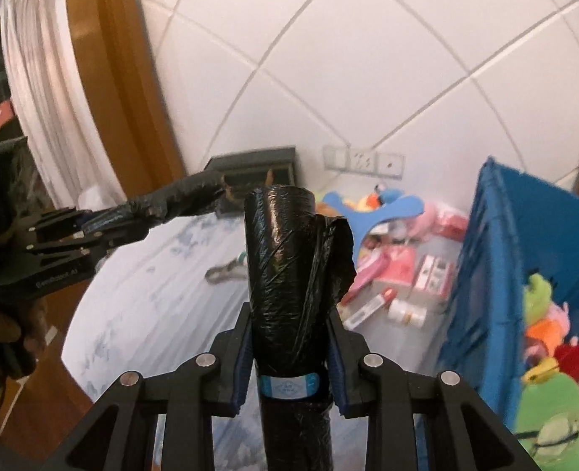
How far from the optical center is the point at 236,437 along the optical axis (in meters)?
0.355

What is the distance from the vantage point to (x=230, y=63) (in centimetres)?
58.3

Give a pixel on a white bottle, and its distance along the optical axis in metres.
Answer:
[409,313], 0.471 metres

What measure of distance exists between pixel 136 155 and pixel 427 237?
41.53 inches

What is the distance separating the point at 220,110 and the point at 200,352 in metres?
0.643

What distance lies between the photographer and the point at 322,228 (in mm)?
107

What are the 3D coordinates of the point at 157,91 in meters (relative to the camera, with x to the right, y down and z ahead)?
(-0.465, -0.504, 0.725)

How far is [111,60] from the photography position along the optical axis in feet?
1.963

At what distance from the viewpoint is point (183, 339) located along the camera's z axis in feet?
1.676

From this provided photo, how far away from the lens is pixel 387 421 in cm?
5.1

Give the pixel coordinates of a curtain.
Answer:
[38, 103]

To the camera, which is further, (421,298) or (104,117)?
(104,117)

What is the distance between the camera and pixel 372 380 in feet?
0.230

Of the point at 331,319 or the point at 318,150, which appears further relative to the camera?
the point at 318,150

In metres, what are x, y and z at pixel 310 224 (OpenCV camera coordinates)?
(0.009, -0.004, 0.107)

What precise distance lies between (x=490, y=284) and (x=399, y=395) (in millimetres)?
235

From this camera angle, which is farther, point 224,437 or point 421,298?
point 421,298

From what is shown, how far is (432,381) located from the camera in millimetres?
68

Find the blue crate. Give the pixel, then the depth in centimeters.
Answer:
(505, 228), 24.2 centimeters

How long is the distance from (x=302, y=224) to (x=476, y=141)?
2.420 feet

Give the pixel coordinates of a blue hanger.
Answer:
(366, 219)
